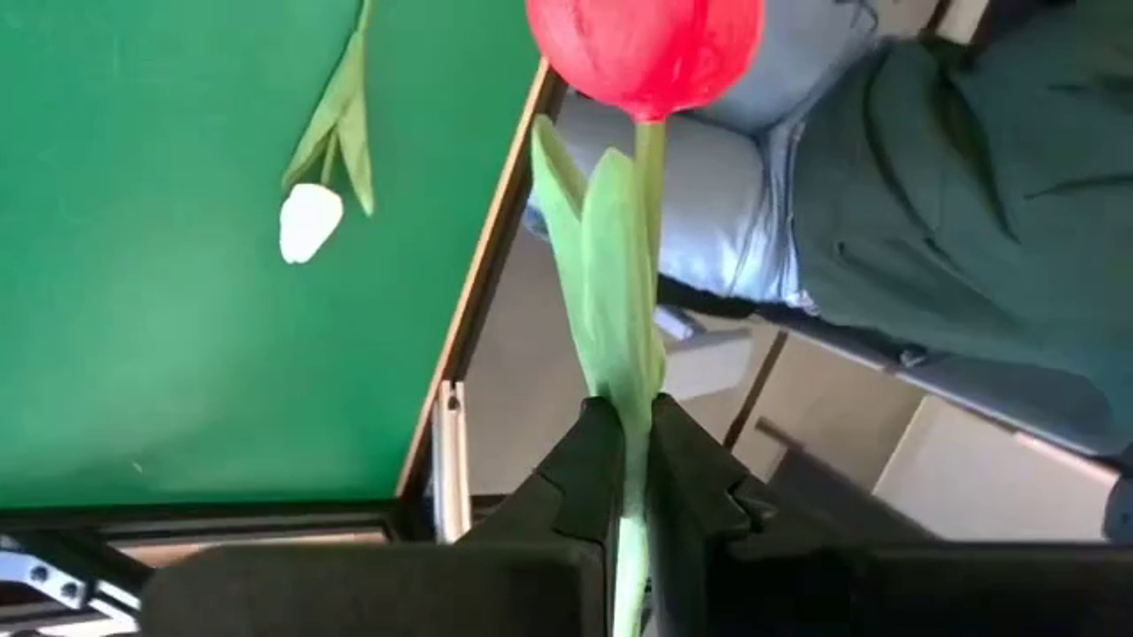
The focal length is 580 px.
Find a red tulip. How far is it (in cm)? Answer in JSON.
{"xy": [650, 53], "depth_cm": 9.6}
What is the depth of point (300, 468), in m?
0.416
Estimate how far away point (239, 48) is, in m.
0.303
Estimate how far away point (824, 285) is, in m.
0.774
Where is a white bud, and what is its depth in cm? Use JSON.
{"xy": [312, 206], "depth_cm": 32.6}
